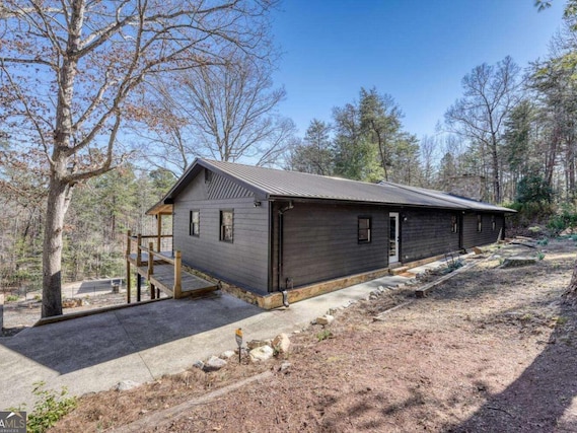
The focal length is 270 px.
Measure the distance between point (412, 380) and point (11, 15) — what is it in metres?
10.5

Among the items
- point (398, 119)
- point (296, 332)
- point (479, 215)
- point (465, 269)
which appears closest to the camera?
point (296, 332)

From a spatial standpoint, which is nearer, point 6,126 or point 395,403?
point 395,403

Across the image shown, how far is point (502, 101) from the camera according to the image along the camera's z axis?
23.1 m

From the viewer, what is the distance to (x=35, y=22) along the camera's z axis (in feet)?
18.2

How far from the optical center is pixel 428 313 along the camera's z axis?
4.68 metres

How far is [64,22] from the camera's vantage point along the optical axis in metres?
7.05

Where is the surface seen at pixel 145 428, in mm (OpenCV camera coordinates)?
(-1172, 1737, 2218)

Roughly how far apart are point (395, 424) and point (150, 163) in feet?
55.1

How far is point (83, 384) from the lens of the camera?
3.13m

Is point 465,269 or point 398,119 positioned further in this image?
point 398,119

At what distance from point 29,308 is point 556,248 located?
73.0ft

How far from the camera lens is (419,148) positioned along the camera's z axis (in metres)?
27.0

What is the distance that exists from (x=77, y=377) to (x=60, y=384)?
173 millimetres

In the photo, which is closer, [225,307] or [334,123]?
[225,307]

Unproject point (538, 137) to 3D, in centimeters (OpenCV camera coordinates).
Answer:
(2125, -672, 2326)

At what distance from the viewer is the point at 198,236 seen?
9082 mm

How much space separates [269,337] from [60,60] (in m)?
8.11

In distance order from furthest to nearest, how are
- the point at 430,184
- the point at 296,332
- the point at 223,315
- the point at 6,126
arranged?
1. the point at 430,184
2. the point at 6,126
3. the point at 223,315
4. the point at 296,332

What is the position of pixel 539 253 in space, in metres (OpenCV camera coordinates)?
(8.29, 1.20, 9.04)

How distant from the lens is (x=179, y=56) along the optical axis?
7.04m

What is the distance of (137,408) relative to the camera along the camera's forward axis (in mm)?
2577

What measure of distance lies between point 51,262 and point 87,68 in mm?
4894
